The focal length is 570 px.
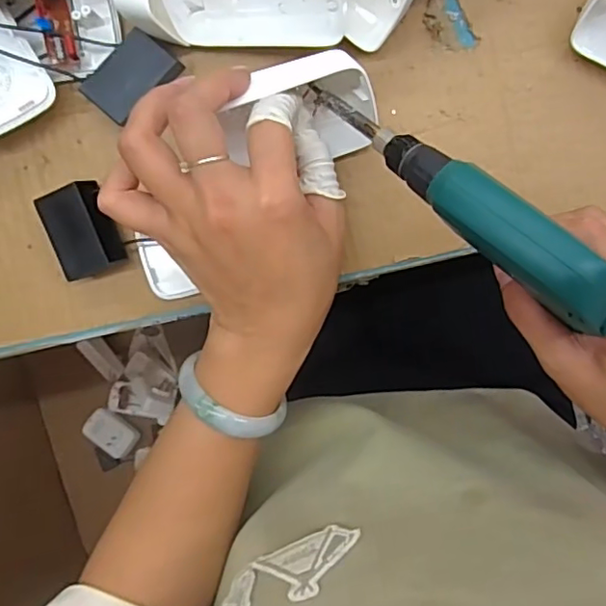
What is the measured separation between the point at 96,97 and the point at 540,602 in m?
0.320

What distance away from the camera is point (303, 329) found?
0.295 meters

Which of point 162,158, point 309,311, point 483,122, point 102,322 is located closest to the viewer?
point 162,158

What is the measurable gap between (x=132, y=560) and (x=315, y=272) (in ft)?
0.594

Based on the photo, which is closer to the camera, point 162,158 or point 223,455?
point 162,158

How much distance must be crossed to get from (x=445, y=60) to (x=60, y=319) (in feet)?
0.883

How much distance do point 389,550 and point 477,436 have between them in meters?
0.117

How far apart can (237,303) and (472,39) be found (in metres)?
0.206

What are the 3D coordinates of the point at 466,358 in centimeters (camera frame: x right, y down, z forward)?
(14.0, 4.6, 47.2)

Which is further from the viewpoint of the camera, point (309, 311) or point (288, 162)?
point (309, 311)

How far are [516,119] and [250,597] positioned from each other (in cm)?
27.7

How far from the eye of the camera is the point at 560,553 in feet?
0.771

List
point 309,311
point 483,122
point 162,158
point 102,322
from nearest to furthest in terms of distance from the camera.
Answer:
point 162,158 < point 309,311 < point 483,122 < point 102,322

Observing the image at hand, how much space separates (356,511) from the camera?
0.268 m

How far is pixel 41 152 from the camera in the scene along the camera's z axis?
34.5 cm

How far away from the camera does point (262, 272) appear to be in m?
0.270

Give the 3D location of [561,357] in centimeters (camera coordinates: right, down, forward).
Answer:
(12.7, 2.7, 26.6)

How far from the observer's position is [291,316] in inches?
11.19

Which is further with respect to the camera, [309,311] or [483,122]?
[483,122]

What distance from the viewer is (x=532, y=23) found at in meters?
0.308

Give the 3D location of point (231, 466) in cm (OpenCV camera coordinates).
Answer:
(-3.5, 8.6, 33.1)

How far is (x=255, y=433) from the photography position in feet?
1.027

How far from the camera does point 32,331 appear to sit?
0.361m
